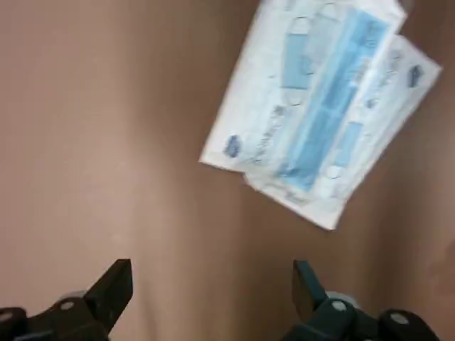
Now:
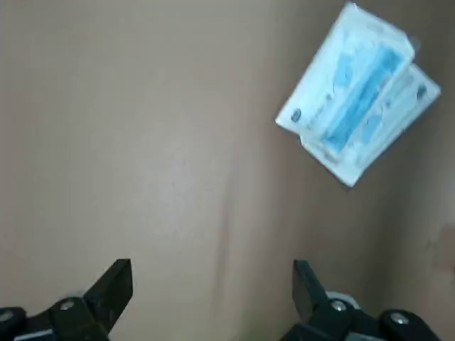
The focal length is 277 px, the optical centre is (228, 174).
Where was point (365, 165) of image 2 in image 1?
[347, 197]
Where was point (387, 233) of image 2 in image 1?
[383, 269]
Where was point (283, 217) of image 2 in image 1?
[244, 285]
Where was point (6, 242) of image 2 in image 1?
out of view
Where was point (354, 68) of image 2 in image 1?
[312, 56]
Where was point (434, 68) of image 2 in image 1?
[430, 35]
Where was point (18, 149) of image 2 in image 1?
out of view
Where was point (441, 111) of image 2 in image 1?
[442, 99]
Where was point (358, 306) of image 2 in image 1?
on the gripper
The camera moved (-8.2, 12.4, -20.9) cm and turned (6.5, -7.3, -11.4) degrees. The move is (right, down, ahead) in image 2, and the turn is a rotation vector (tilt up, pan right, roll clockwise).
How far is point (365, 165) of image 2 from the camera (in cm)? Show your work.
Same point in image 1: (347, 197)
Lens distortion: small
With the camera's turn undone = (347, 197) rotated by (-6.5, 7.3, 11.4) degrees = (383, 261)
Shift in y = 261 - 165 = 96 px
Pixels from centre = 261 - 174 = 87 px
Depth = (focal length · move down - pixels from centre · move ahead) / shift = (277 · 12.4 - 87 · (-20.9)) / 96 = (3434.8 - (-1818.3)) / 96 = 5253.1 / 96 = 54.7 cm
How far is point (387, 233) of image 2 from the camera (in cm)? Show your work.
Same point in image 1: (383, 269)
Lens distortion: small
With the camera's turn undone = (383, 269) rotated by (-6.5, 7.3, 11.4) degrees = (414, 353)
Shift in y = 353 - 233 = 120 px
Pixels from centre = 353 - 174 = 179 px
Depth = (focal length · move down - pixels from centre · move ahead) / shift = (277 · 12.4 - 179 · (-20.9)) / 120 = (3434.8 - (-3741.1)) / 120 = 7175.9 / 120 = 59.8 cm
